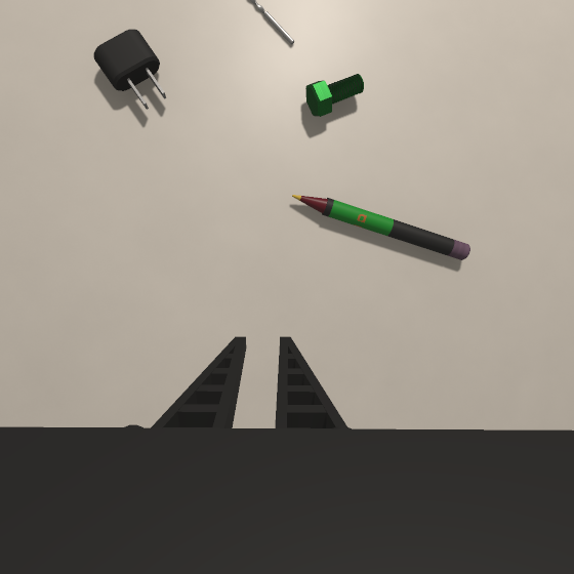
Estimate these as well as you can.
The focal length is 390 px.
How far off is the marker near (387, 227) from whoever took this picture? It's roughly 24.6 centimeters from the lens.
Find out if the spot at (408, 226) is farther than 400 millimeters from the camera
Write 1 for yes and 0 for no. 0
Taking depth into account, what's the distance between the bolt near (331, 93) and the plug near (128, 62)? Just about 12.1 centimeters.
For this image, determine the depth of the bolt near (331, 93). Approximately 24.3 centimeters.
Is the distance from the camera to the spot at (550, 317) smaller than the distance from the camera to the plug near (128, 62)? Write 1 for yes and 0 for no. 0
